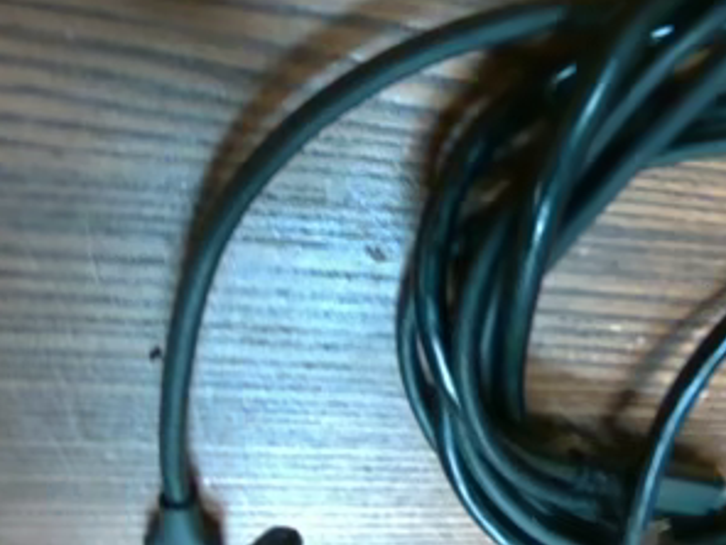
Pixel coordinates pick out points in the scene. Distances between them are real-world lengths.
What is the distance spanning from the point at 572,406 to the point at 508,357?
1.50 inches

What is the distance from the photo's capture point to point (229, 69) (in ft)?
0.339

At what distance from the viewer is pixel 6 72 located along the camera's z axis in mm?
103

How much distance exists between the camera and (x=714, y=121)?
0.095 meters

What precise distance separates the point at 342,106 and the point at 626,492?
0.086 meters

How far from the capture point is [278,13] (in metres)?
0.099

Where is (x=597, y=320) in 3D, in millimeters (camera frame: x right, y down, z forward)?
(40, 8, 131)

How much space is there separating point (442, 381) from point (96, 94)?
60mm

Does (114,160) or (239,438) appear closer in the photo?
(114,160)

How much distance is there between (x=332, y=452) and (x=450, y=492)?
0.027 metres

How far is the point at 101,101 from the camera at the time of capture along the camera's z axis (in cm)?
10.6

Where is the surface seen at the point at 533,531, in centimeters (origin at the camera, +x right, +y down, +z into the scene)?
(3.1, 4.7, 13.9)

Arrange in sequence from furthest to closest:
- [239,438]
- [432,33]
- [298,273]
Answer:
[239,438] > [298,273] > [432,33]

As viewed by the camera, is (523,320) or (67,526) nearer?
(523,320)

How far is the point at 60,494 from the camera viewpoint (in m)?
0.150

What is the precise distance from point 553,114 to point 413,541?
10.1 cm

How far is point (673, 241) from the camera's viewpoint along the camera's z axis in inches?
4.79

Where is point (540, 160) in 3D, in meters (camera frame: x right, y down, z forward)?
(0.022, -0.014, 0.095)

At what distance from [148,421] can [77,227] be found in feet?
0.129

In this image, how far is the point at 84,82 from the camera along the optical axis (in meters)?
0.104

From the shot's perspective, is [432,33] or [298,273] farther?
[298,273]

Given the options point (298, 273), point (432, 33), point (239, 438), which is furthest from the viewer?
point (239, 438)

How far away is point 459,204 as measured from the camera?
0.360 feet
